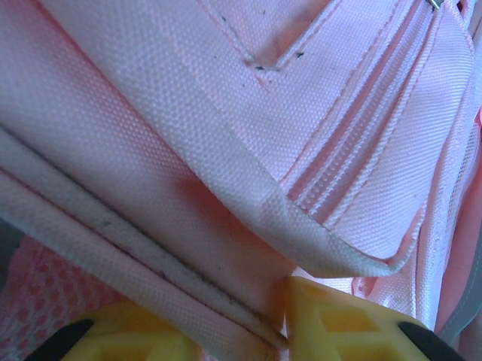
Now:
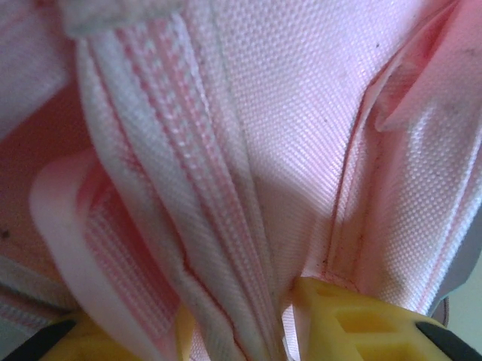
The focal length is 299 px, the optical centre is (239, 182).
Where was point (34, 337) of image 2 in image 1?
on the gripper
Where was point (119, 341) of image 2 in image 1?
on the gripper
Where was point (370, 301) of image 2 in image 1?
on the gripper
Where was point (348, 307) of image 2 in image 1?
on the gripper
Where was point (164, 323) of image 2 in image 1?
on the gripper
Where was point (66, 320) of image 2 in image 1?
on the gripper
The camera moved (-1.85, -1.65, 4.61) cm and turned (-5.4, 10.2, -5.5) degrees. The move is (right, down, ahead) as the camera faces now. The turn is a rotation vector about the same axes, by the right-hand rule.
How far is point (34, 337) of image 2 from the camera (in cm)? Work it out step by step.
In image 1: it moves with the camera, so can't triangulate
Estimated depth ≈ 5.8 cm
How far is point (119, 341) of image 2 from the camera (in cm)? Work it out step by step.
In image 1: it moves with the camera, so can't triangulate
Estimated depth ≈ 5.7 cm
